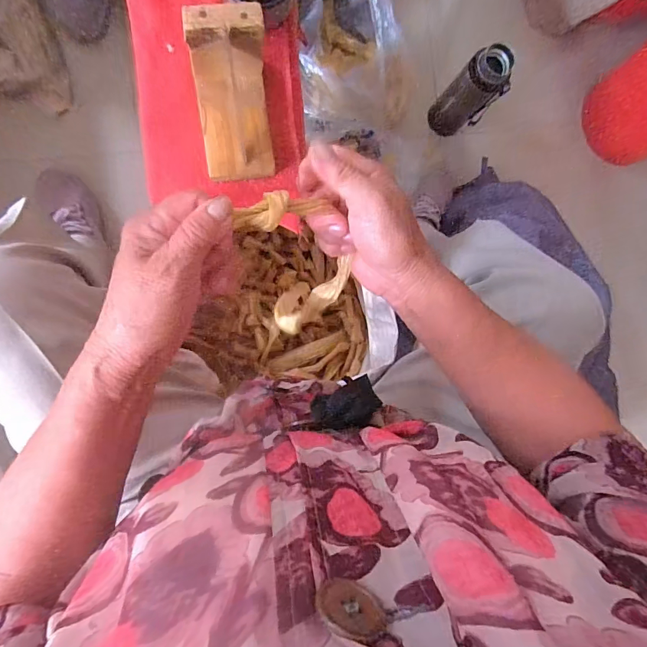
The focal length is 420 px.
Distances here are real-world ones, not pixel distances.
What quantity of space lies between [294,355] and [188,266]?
0.390 metres

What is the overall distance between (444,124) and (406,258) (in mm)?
594

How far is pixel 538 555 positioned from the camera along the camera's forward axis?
0.657 ft

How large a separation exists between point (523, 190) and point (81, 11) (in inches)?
33.10

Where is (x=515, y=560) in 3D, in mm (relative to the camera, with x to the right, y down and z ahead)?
(90, 111, 195)

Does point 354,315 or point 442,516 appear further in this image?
point 354,315

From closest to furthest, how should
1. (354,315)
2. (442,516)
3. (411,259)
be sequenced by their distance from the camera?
(442,516)
(411,259)
(354,315)

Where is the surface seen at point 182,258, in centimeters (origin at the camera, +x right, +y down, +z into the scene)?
(-8.1, -3.7, 23.9)

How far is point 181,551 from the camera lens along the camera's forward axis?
0.196m

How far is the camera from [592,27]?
31.61 inches

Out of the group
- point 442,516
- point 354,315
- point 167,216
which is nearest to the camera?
point 442,516

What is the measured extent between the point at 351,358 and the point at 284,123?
369mm

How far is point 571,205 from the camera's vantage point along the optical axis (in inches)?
43.01

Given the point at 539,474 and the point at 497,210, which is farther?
the point at 497,210

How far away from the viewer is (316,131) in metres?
0.736

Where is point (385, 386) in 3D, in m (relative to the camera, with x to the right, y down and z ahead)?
(0.076, 0.077, 0.509)

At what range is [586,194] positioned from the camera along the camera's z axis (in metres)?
1.029

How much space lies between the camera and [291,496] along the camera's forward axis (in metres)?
0.226

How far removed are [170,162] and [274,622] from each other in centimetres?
36.1

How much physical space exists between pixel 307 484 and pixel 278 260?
0.445 m

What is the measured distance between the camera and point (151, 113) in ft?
1.228

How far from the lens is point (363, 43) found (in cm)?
75.3

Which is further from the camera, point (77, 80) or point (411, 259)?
point (77, 80)
